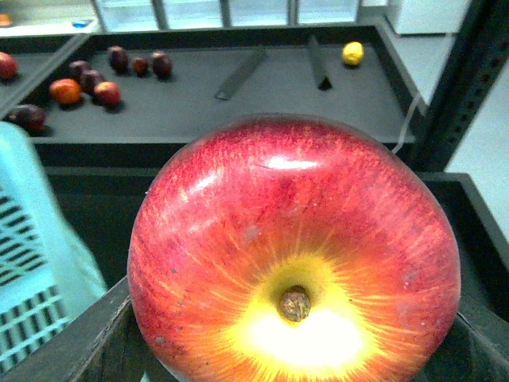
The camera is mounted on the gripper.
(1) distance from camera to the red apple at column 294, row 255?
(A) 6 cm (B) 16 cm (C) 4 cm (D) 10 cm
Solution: (A)
